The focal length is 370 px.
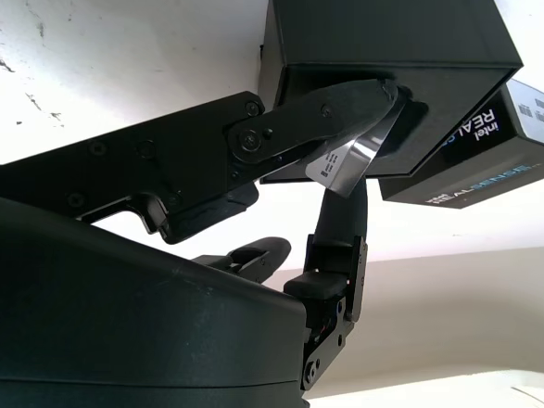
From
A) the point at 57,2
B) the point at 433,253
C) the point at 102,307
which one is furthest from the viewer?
the point at 433,253

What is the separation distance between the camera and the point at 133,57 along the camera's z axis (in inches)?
5.99

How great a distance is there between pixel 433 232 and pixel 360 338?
0.526m

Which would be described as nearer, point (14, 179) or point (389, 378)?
point (14, 179)

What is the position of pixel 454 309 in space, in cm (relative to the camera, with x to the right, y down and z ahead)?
(50.9, 29.3, 99.5)

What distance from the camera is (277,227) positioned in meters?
0.430

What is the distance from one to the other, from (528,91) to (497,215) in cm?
36.5

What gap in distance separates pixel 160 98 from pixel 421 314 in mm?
1004

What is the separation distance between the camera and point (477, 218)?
507 mm

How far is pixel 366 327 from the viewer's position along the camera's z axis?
0.981 metres

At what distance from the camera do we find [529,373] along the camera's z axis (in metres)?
0.808

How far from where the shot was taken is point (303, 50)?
0.117 metres

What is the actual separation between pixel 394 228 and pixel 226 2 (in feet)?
1.430

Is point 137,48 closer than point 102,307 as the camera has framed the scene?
No

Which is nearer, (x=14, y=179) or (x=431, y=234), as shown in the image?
(x=14, y=179)

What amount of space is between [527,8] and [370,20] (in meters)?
0.079

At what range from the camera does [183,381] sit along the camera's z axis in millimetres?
63

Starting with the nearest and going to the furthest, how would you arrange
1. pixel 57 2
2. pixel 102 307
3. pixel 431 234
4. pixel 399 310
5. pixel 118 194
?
pixel 102 307 < pixel 118 194 < pixel 57 2 < pixel 431 234 < pixel 399 310

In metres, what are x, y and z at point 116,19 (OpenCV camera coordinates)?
(-0.057, -0.067, 0.134)

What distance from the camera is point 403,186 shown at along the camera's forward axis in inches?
9.08

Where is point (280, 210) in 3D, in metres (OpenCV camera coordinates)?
(0.009, 0.007, 0.368)

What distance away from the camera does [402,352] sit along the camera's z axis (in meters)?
0.972

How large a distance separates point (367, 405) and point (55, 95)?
885 millimetres
